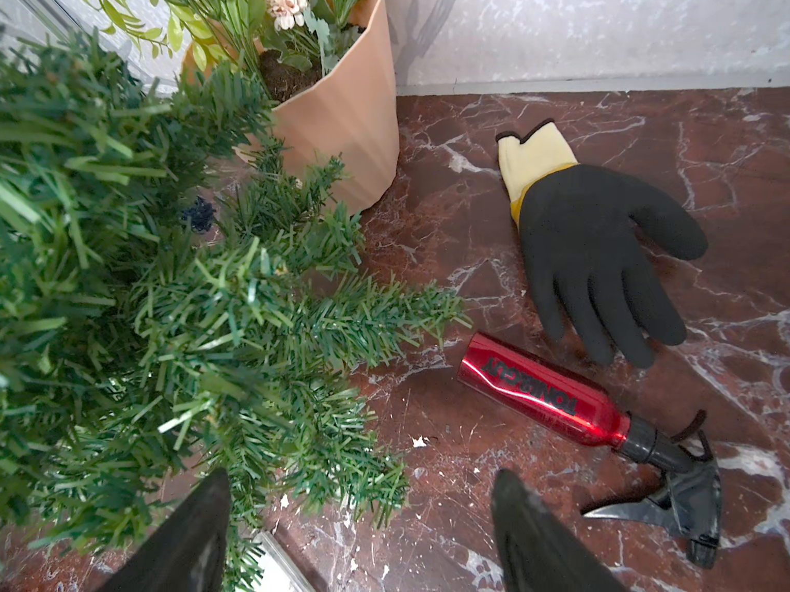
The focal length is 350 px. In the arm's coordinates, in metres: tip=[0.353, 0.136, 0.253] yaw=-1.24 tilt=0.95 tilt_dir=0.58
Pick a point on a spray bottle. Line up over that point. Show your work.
Spray bottle: pixel (543, 391)
Where the gripper would land: (448, 469)
Gap right in the picture ≈ 0.080 m
Gap up in the picture ≈ 0.052 m
Picture right, in the arm's axes = (cos(yaw), sin(yaw)) = (cos(-1.24), sin(-1.24)) = (0.325, -0.946)
Picture up, in the arm's axes = (-sin(yaw), cos(yaw)) = (0.946, 0.325)
Move = gap right × picture right + gap up × picture up = 0.080 × (0.325, -0.946) + 0.052 × (0.946, 0.325) = (0.075, -0.059) m
Goal = tip + move = (0.353, 0.136) + (0.075, -0.059) = (0.428, 0.077) m
Length of the move = √(0.075² + (-0.059)²) = 0.095 m
Lined up before the move (within 0.02 m)? 0.095 ≥ 0.02, so no
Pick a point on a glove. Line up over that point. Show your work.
Glove: pixel (597, 256)
Where the gripper would land: (448, 469)
Gap right in the picture ≈ 0.145 m
Gap up in the picture ≈ 0.156 m
Picture right, in the arm's axes = (cos(yaw), sin(yaw)) = (cos(-1.24), sin(-1.24)) = (0.325, -0.946)
Picture up, in the arm's axes = (-sin(yaw), cos(yaw)) = (0.946, 0.325)
Move = gap right × picture right + gap up × picture up = 0.145 × (0.325, -0.946) + 0.156 × (0.946, 0.325) = (0.195, -0.086) m
Goal = tip + move = (0.353, 0.136) + (0.195, -0.086) = (0.548, 0.050) m
Length of the move = √(0.195² + (-0.086)²) = 0.213 m
Lined up before the move (within 0.02 m)? 0.213 ≥ 0.02, so no
